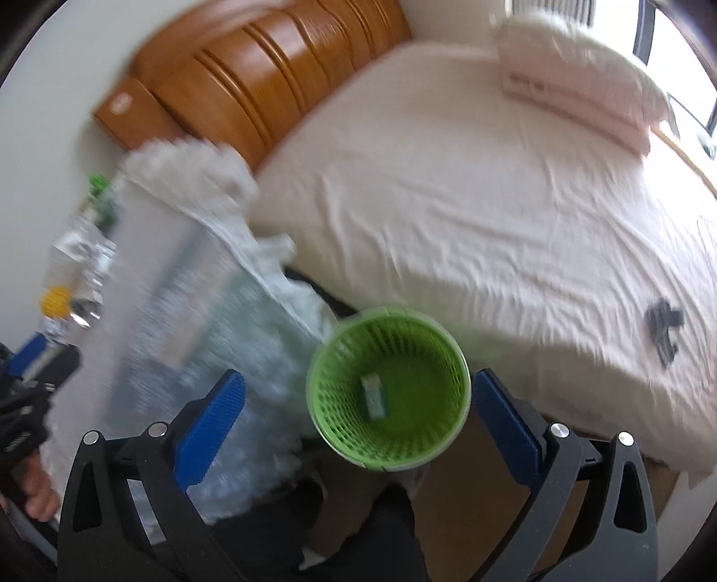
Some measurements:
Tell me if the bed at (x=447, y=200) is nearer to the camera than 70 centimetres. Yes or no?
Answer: yes
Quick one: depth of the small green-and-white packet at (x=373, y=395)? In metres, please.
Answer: Somewhere near 0.615 metres.
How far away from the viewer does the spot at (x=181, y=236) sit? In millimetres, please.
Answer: Maybe 254 millimetres.
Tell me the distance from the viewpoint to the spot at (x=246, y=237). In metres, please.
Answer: Estimated at 0.324 metres.
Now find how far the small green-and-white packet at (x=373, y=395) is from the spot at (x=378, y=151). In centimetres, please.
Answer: Looks like 61.8 centimetres.
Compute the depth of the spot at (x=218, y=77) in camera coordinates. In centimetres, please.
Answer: 49.1 centimetres, roughly.
